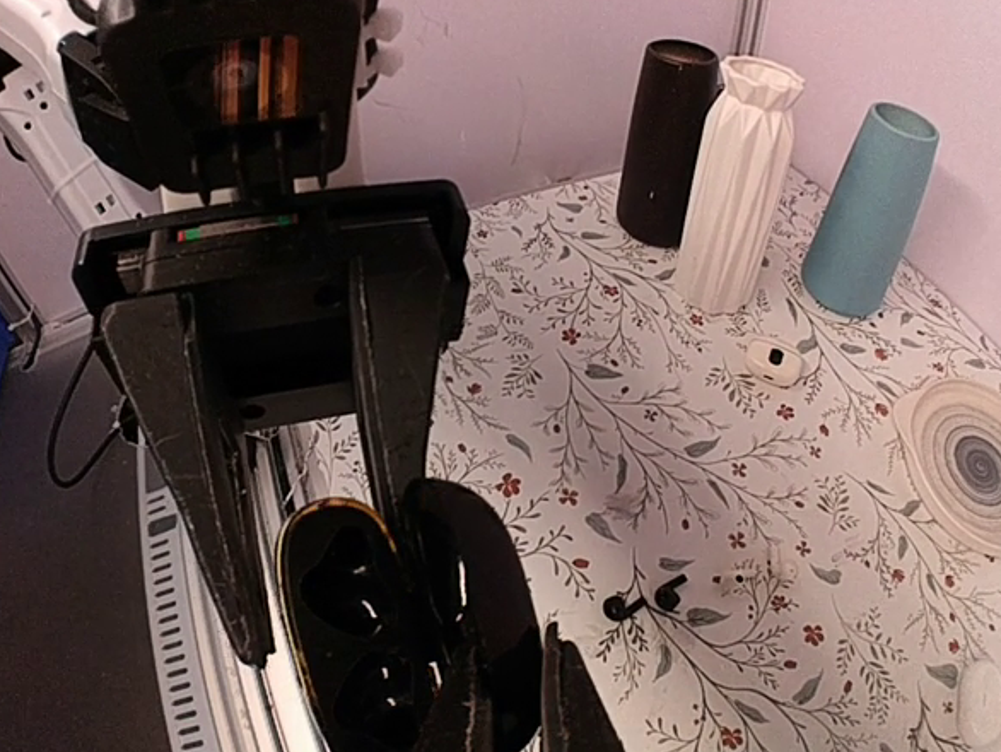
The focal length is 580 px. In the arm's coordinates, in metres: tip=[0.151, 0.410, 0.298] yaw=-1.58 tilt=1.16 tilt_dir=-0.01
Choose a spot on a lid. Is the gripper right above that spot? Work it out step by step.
Lid: pixel (474, 593)
Spot straight below the gripper: (517, 665)
Error right in the picture ≈ -0.007 m
Error up in the picture ≈ 0.010 m
Picture right, in the arm's axes = (cos(yaw), sin(yaw)) = (cos(-1.58), sin(-1.58)) = (-0.009, -1.000)
Picture up, in the arm's axes = (-sin(yaw), cos(yaw)) = (1.000, -0.009)
Move = error right * picture right + error up * picture up = -0.007 * (-0.009, -1.000) + 0.010 * (1.000, -0.009) = (0.010, 0.007) m
New position = tip + move = (0.151, 0.410) + (0.010, 0.007) = (0.161, 0.417) m
Length of the move = sqrt(0.010^2 + 0.007^2) = 0.012 m
Lined up (within 0.02 m)? 0.012 < 0.02, so yes
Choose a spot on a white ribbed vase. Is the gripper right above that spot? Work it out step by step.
White ribbed vase: pixel (738, 183)
Spot straight below the gripper: (517, 665)
Error right in the picture ≈ 0.188 m
Error up in the picture ≈ 0.376 m
Picture right, in the arm's axes = (cos(yaw), sin(yaw)) = (cos(-1.58), sin(-1.58)) = (-0.009, -1.000)
Picture up, in the arm's axes = (-sin(yaw), cos(yaw)) = (1.000, -0.009)
Move = error right * picture right + error up * picture up = 0.188 * (-0.009, -1.000) + 0.376 * (1.000, -0.009) = (0.374, -0.191) m
New position = tip + move = (0.151, 0.410) + (0.374, -0.191) = (0.525, 0.219) m
Length of the move = sqrt(0.374^2 + (-0.191)^2) = 0.420 m
Lined up (within 0.02 m)? 0.420 >= 0.02, so no
